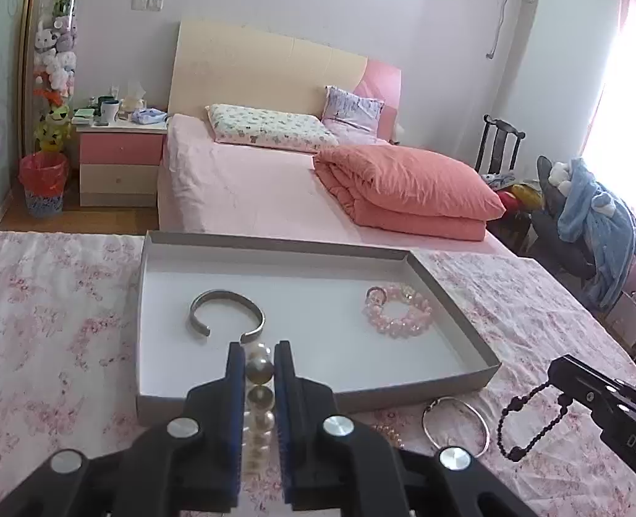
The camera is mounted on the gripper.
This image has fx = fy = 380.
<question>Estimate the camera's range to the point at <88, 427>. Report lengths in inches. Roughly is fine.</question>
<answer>8 inches</answer>
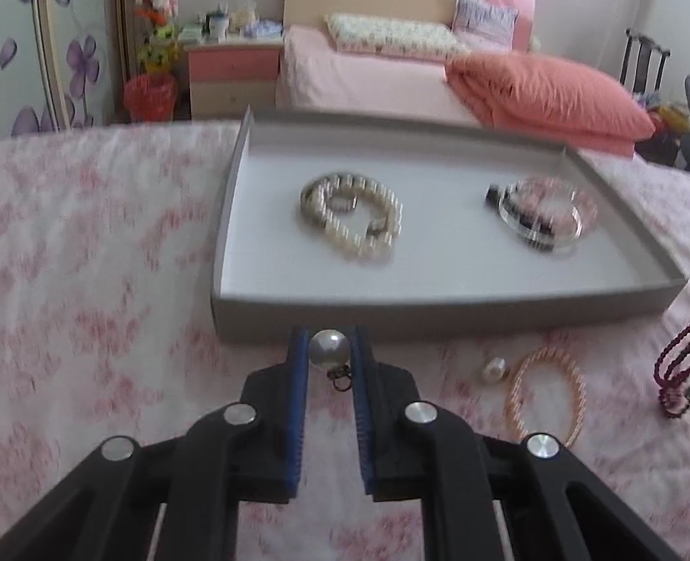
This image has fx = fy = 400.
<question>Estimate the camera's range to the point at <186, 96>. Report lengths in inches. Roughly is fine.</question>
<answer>70 inches</answer>
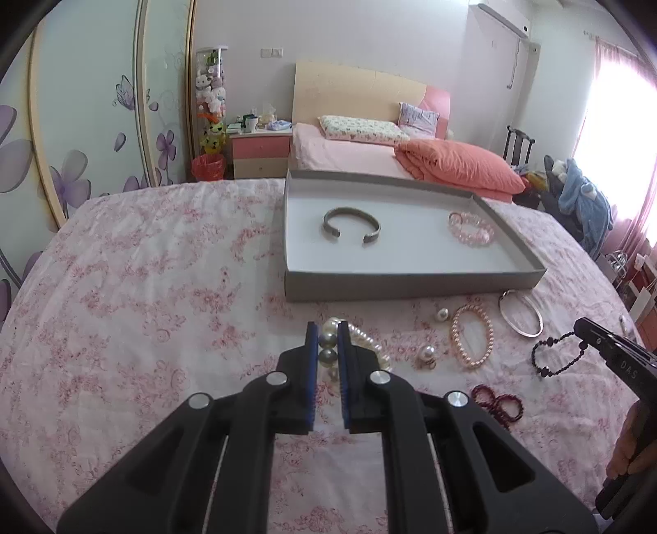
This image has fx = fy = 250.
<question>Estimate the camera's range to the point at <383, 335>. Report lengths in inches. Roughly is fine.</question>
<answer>8 inches</answer>
